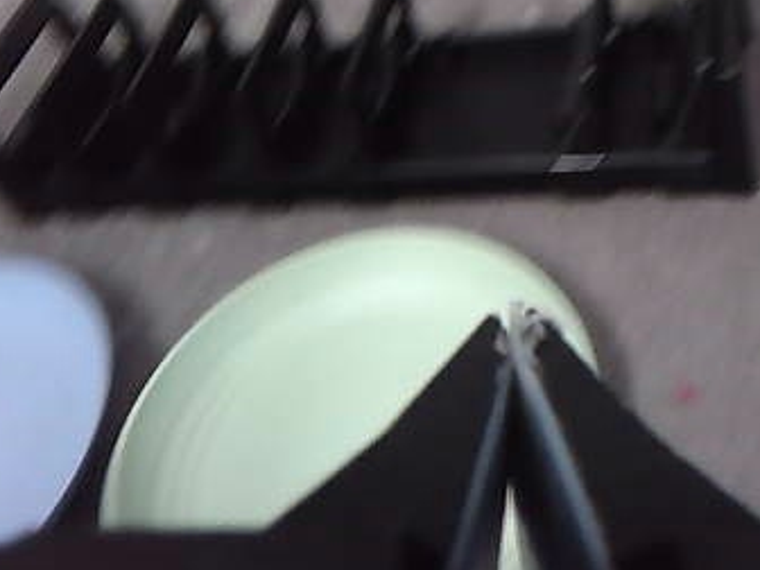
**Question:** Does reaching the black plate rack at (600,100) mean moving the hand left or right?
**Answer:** right

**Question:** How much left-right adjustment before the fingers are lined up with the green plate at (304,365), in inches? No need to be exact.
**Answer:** left: 4 inches

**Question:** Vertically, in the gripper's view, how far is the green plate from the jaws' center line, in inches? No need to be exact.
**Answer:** down: 7 inches

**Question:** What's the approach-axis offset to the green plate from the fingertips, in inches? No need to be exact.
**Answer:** 11 inches

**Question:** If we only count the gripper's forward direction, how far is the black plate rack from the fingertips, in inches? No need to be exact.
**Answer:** 14 inches

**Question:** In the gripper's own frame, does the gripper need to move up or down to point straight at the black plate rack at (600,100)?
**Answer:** down

